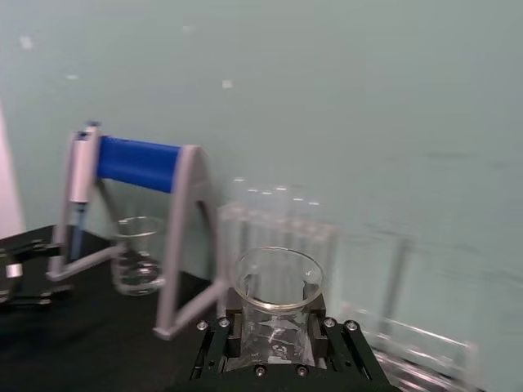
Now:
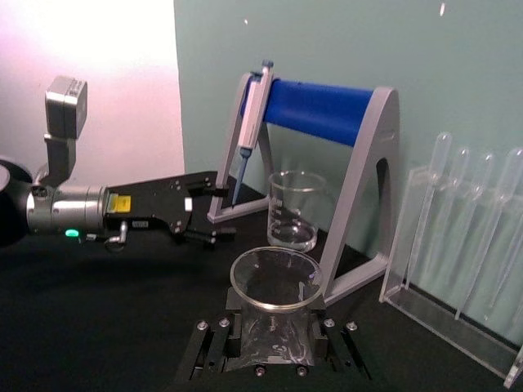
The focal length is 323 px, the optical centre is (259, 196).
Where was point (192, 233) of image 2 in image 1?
[22, 299]
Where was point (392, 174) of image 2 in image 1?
[211, 211]
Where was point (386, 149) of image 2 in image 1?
[201, 192]
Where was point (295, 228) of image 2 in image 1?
[143, 269]
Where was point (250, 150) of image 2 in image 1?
[85, 204]
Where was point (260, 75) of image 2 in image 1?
[87, 134]
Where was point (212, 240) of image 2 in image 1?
[44, 301]
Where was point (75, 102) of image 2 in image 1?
out of view
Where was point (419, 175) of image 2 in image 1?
[227, 211]
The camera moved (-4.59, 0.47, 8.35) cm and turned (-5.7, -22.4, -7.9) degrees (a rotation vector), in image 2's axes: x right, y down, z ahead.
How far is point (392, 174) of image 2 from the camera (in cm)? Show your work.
In image 1: (211, 211)
Lens distortion: small
Corrected for the turn = (211, 211) rotated by (5.7, 22.4, 7.9) degrees = (340, 181)
Parallax in x = 340 − 392 = -52 px
Pixels from centre = 340 − 259 = 81 px
Depth = (focal length × move right − pixels from centre × move ahead) ÷ parallax = (323 × (-4.59) − 81 × 8.35) ÷ (-52) = (-1482.57 − 676.35) ÷ (-52) = -2158.92 ÷ (-52) = 41.5 cm
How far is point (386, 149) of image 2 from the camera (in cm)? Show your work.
In image 1: (201, 192)
Lens distortion: small
Corrected for the turn = (201, 192) rotated by (5.7, 22.4, 7.9) degrees = (332, 160)
Parallax in x = 332 − 386 = -54 px
Pixels from centre = 332 − 259 = 73 px
Depth = (focal length × move right − pixels from centre × move ahead) ÷ parallax = (323 × (-4.59) − 73 × 8.35) ÷ (-54) = (-1482.57 − 609.55) ÷ (-54) = -2092.12 ÷ (-54) = 38.7 cm
